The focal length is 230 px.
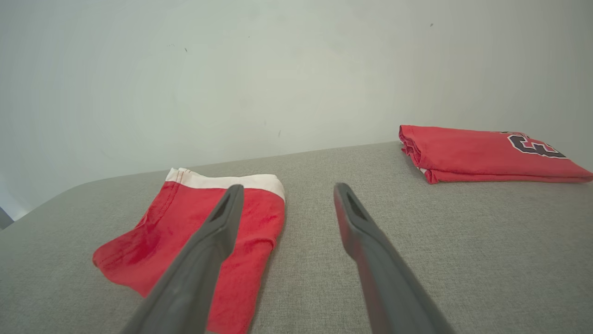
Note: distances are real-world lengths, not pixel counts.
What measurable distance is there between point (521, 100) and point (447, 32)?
10.68 inches

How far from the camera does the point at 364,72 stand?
21.86 inches

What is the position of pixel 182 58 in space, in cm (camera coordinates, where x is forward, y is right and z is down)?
(56.7, -29.2, -32.1)

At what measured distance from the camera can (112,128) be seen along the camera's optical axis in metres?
0.667

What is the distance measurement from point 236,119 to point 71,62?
1.558ft

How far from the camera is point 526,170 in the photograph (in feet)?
0.940

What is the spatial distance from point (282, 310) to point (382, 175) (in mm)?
242

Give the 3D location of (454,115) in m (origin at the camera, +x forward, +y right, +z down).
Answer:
(0.587, 0.414, -0.183)

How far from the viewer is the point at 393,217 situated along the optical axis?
0.266m

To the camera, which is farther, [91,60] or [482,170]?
[91,60]

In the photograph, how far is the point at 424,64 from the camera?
53.8cm

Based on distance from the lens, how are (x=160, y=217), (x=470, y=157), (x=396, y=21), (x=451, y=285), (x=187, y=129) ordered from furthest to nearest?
(x=187, y=129) > (x=396, y=21) > (x=470, y=157) > (x=160, y=217) > (x=451, y=285)

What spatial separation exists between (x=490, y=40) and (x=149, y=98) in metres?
0.872

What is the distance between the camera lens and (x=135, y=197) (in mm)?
395

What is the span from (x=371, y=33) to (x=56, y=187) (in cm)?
113.7

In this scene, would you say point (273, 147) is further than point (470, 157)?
Yes

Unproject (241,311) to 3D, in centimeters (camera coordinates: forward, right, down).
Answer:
(18.2, -4.5, 10.2)

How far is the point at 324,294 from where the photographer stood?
20.1 centimetres

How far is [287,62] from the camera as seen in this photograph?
0.557m

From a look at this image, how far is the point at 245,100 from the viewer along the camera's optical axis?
60.6 cm

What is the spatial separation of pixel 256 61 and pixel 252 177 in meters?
0.401

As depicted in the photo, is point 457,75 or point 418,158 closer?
point 418,158

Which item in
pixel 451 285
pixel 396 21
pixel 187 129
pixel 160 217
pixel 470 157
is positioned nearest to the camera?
pixel 451 285
